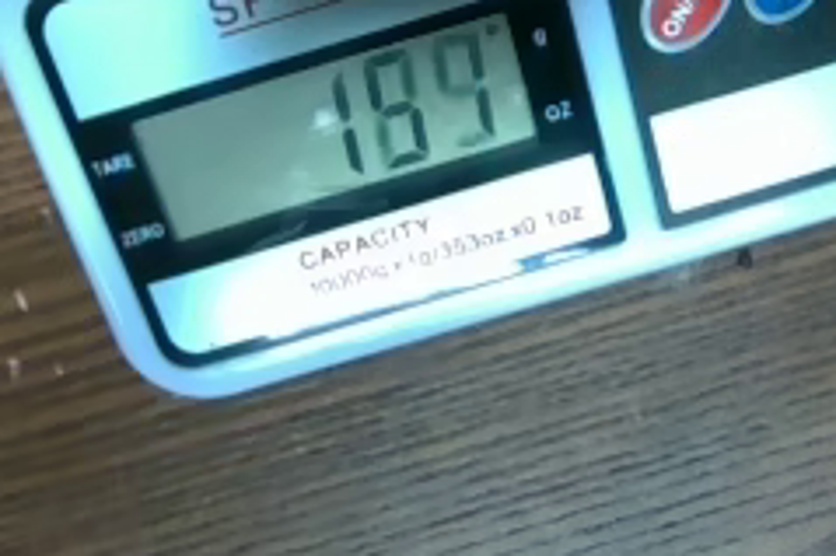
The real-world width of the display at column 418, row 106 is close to 1.7 cm.
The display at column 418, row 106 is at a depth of 15.5 cm.
